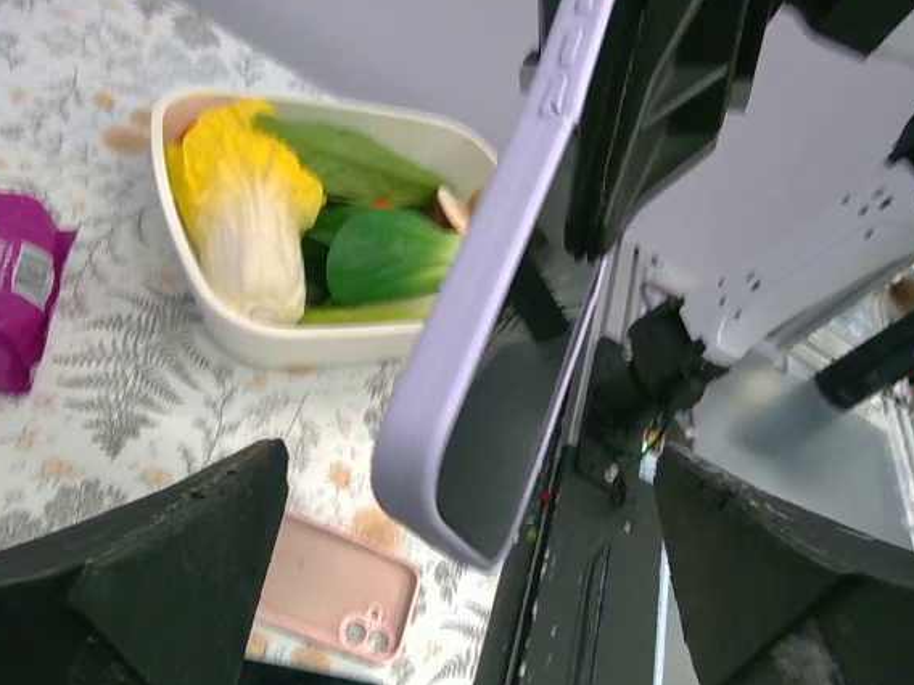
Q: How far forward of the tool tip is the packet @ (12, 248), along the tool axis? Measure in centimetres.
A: 24.5 cm
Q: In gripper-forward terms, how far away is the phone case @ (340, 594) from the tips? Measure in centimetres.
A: 8.6 cm
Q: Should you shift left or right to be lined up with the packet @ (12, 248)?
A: Left
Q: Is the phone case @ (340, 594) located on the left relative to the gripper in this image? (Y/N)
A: Y
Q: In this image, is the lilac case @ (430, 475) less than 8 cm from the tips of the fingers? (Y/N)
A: Y
